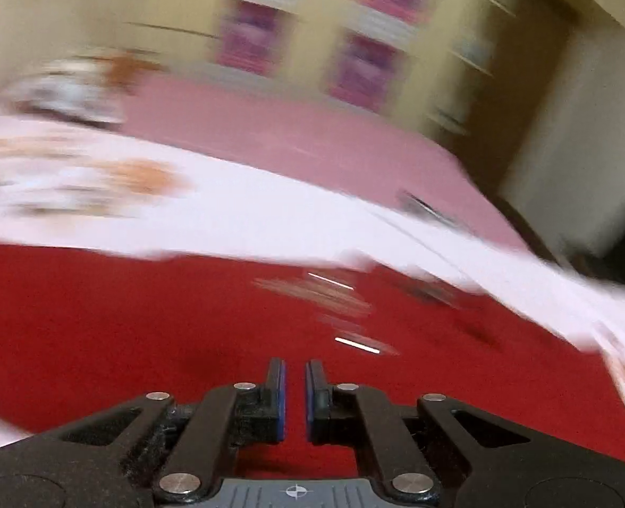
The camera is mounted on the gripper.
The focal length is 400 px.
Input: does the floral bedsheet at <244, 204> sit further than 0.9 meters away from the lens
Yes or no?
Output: No.
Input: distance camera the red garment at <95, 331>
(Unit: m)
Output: About 0.20 meters.
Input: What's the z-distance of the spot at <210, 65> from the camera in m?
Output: About 2.32 meters.
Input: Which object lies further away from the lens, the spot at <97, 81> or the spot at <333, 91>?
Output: The spot at <333, 91>.
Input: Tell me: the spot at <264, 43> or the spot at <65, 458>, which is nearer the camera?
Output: The spot at <65, 458>.
